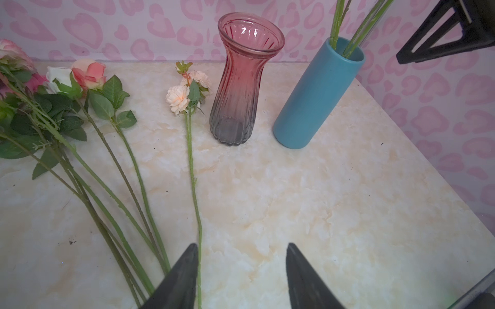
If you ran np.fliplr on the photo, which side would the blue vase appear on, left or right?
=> Left
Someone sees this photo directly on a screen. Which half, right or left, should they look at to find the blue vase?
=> Right
